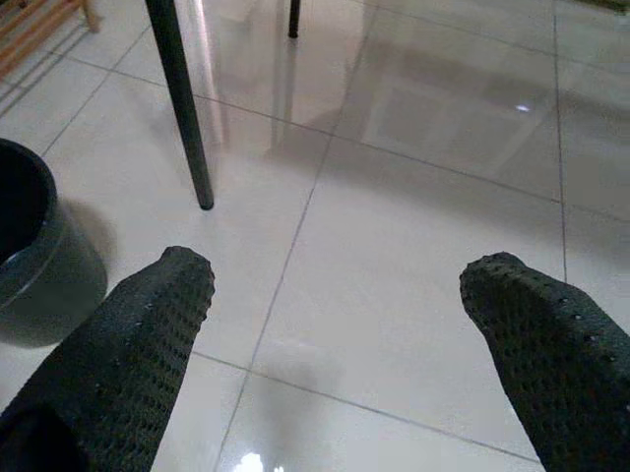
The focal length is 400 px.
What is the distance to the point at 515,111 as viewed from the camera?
991 millimetres

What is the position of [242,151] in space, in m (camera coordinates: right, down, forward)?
(-0.161, -0.175, 0.874)

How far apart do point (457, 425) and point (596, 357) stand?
0.684 m

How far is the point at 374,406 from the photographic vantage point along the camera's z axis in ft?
2.142

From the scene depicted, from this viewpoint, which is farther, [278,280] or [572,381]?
[278,280]

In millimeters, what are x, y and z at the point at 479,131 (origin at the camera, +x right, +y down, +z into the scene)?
(394, -241, 953)

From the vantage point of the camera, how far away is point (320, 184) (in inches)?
33.50

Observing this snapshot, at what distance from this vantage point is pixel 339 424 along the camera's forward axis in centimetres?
63.7

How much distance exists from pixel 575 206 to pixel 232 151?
765 mm

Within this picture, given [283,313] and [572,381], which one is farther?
[283,313]

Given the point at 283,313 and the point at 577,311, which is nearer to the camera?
the point at 577,311

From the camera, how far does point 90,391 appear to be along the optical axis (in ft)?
0.185

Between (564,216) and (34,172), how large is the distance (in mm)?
985

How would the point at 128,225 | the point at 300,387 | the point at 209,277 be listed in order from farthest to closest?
the point at 128,225, the point at 300,387, the point at 209,277

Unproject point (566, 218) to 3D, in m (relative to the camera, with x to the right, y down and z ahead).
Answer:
(0.546, -0.028, 0.862)

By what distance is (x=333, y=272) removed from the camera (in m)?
0.758

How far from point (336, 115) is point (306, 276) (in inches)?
16.28

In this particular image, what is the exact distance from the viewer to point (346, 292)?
74.1 centimetres

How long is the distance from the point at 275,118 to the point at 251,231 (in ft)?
0.983

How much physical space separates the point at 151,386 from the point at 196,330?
1.20 inches

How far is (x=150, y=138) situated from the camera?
2.861 ft

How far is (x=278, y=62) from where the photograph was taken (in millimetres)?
1012

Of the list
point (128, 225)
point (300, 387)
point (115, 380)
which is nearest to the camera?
point (115, 380)
